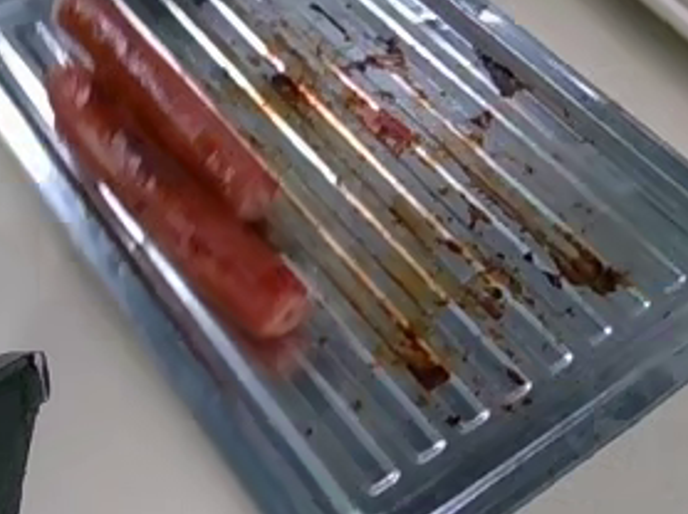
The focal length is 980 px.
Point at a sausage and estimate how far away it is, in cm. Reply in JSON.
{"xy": [134, 72], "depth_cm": 28.5}
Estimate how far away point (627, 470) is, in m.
0.23
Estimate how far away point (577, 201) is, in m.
0.28
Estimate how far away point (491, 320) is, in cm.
25.3
